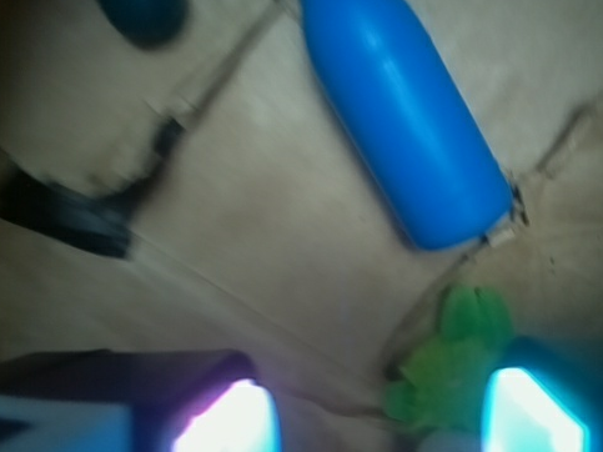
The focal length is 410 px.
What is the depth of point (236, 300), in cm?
14.6
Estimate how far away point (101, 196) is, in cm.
13.2
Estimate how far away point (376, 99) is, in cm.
11.0
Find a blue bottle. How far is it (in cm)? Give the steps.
Pixel: (393, 95)
Endpoints: (332, 103), (434, 48)
Size in the image = sqrt((434 - 332)**2 + (103 - 48)**2) = 116 px
Real size ~ 3.2 cm
Depth = focal length * real size / size in the image = 410 * 3.2 / 116 = 11.3 cm
